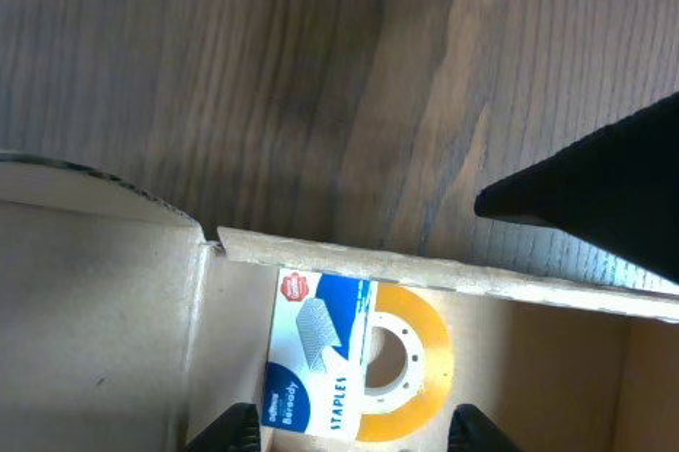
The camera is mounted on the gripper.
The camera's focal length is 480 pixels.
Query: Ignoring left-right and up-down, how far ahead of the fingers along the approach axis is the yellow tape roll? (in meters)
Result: 0.052 metres or so.
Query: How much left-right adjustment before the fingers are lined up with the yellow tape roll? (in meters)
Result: My estimate is 0.012 metres right.
